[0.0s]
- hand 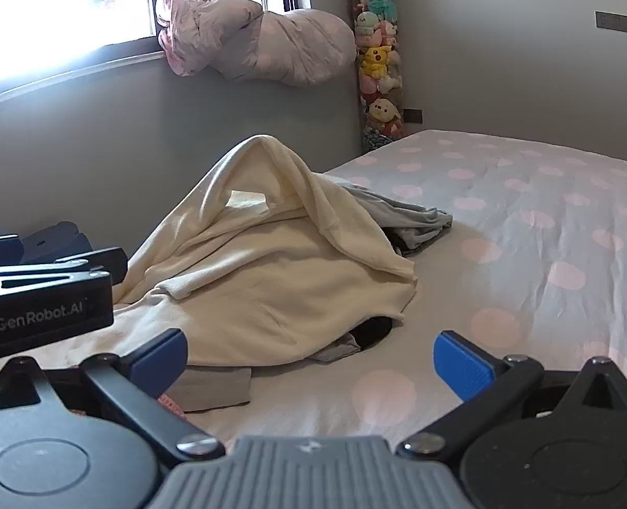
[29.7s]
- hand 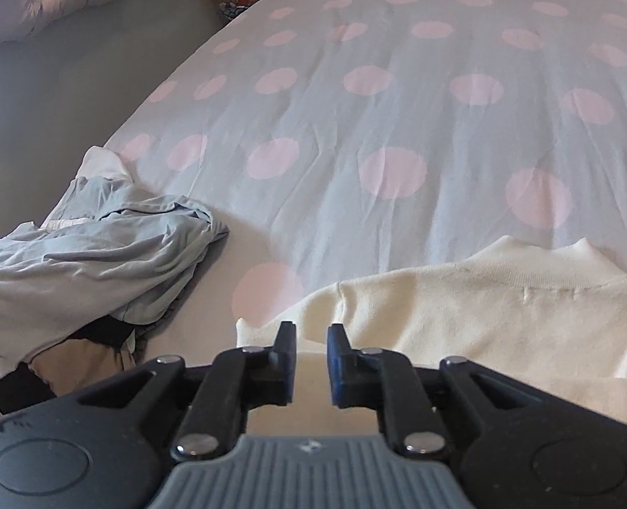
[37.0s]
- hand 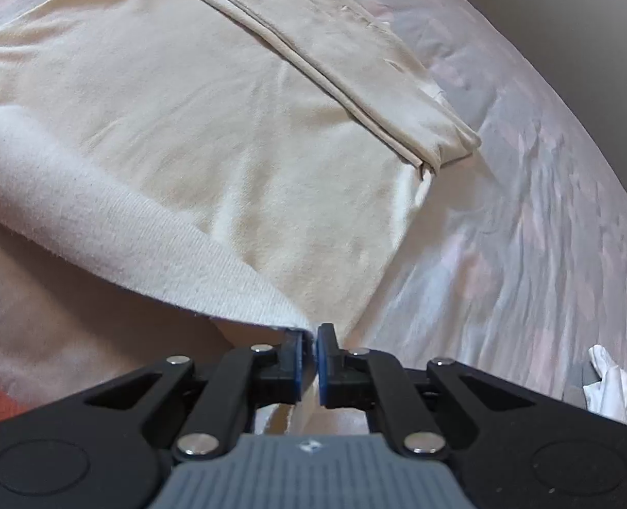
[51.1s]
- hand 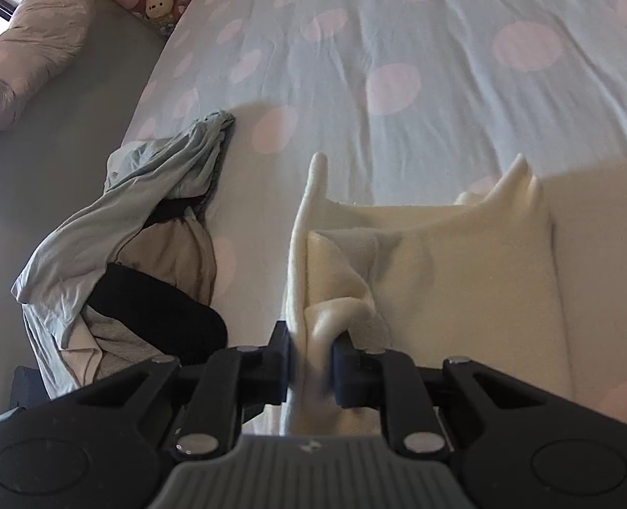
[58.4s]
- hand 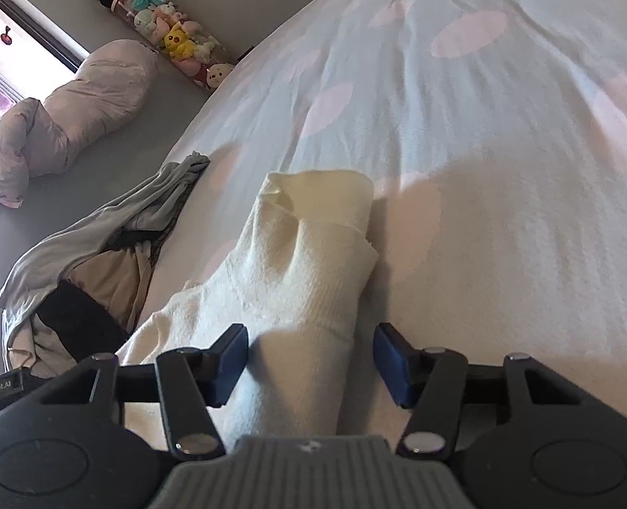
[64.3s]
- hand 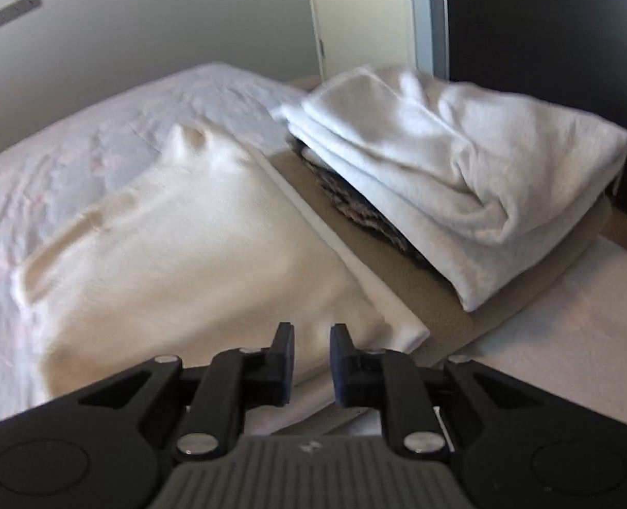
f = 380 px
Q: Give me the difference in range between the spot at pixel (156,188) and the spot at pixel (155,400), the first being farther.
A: Just about 25.8 centimeters.
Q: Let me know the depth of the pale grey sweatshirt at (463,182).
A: Maybe 24.9 centimeters.
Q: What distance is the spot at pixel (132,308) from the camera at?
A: That's 22.9 centimeters.
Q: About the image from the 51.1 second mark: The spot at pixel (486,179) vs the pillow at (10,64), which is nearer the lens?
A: The spot at pixel (486,179) sits closer.
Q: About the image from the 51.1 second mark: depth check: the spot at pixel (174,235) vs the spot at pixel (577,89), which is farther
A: The spot at pixel (174,235) lies farther out.
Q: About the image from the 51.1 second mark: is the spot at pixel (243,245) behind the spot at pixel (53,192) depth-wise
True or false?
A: false
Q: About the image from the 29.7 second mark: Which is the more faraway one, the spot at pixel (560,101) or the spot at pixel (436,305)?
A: The more distant is the spot at pixel (560,101).
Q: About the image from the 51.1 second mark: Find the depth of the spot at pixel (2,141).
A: Its depth is about 107.2 centimeters.
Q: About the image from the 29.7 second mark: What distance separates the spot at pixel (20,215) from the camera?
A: 107.3 centimeters, roughly.
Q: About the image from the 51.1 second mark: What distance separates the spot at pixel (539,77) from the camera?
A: I'd estimate 26.0 centimeters.
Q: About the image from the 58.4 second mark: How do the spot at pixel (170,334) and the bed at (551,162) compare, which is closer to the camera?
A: That's the bed at (551,162).
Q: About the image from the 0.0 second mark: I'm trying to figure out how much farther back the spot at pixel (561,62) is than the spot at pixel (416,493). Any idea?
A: It's 143.0 centimeters deeper.
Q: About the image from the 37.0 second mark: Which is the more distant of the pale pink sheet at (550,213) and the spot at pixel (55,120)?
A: The pale pink sheet at (550,213), by depth.
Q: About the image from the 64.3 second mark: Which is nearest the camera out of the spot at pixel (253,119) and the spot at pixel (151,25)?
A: The spot at pixel (253,119), by the look of it.
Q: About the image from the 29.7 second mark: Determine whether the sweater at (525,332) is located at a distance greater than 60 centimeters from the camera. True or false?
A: false
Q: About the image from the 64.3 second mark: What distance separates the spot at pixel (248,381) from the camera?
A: About 9.2 centimeters from the camera.
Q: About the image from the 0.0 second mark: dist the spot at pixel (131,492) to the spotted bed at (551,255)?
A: Straight line: 67.5 centimeters.
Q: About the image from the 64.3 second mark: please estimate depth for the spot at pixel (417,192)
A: Around 25.3 centimeters.
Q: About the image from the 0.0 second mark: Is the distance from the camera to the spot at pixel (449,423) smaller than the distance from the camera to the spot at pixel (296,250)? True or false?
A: true
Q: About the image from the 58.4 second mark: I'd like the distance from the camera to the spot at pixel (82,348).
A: 35.3 centimeters or so.
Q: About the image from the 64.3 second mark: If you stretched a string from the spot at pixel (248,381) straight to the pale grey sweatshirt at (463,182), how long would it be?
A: Around 21.4 centimeters.
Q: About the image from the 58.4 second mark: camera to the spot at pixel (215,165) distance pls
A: Maybe 46.4 centimeters.
